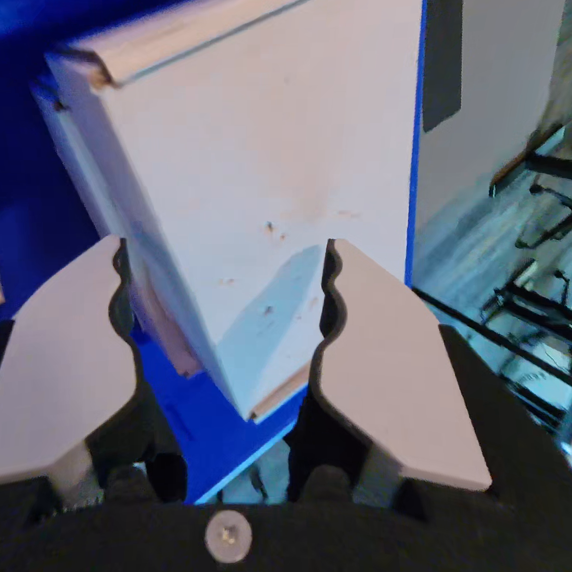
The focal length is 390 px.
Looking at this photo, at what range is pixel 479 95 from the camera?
372 mm

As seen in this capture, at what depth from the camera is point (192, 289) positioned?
123 mm

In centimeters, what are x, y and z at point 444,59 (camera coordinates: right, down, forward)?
(11.8, -17.8, 31.7)

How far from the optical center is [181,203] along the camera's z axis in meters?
0.106

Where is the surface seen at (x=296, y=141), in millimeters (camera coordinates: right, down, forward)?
(2, -46, 121)

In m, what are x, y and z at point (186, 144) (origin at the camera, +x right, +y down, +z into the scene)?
(-0.027, -0.038, 0.099)

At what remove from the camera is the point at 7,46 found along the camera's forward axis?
137 mm

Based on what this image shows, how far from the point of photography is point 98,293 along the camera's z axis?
0.306 ft

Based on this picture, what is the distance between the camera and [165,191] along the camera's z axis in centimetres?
10.1

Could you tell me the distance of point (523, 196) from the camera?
2411 mm

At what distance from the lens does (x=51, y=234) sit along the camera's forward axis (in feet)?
0.599

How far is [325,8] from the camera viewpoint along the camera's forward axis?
0.349 feet
